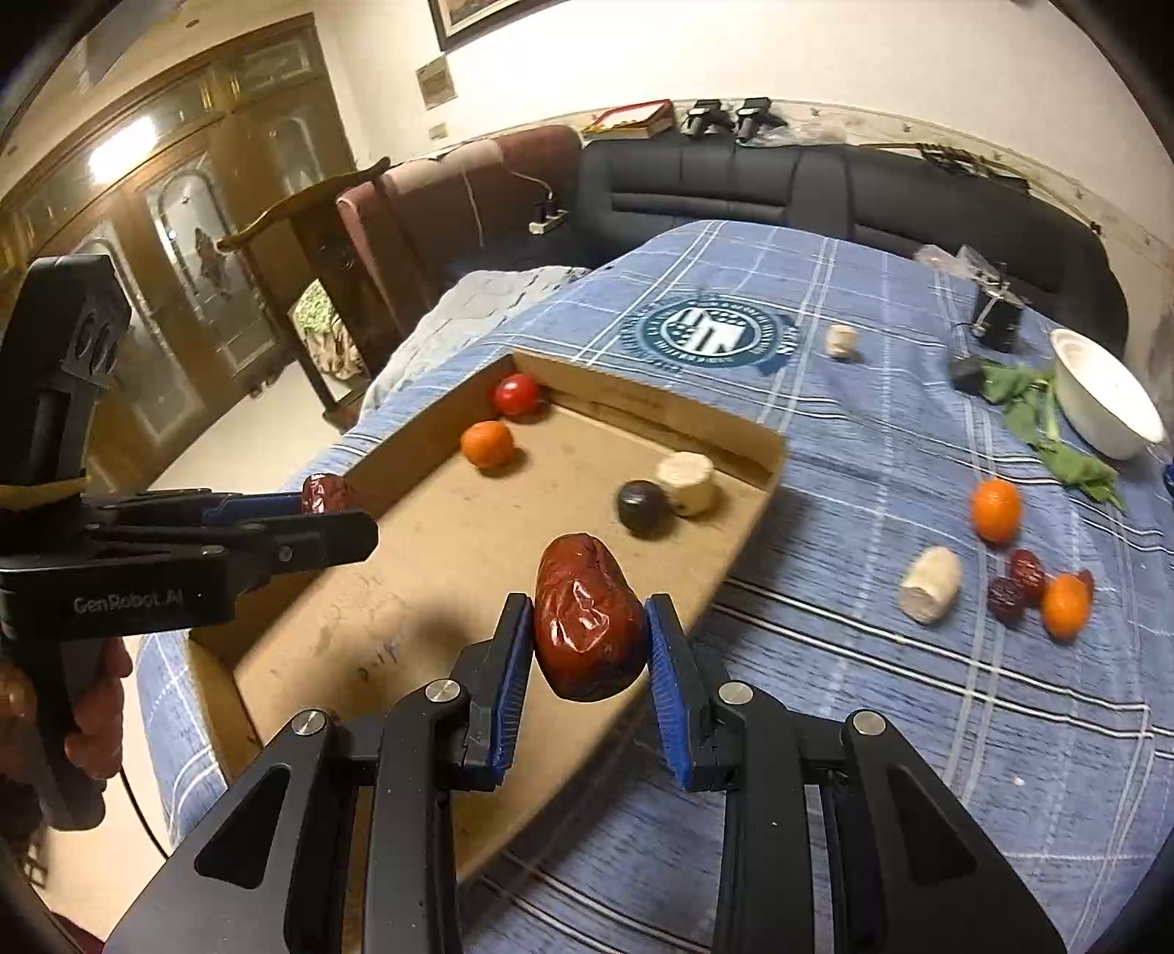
Vertical direction in the photo, the red tomato near column 519, row 395 to the shallow cardboard box near column 348, row 641: down.
Since the dark round fruit near column 642, row 505 won't move, the shallow cardboard box near column 348, row 641 must go to the right in the image to meet it.
Relative to the dark round fruit near column 642, row 505, the red tomato near column 519, row 395 is, in the camera's directions, 6.9 centimeters to the left, 6.9 centimeters up and 7.7 centimeters forward.
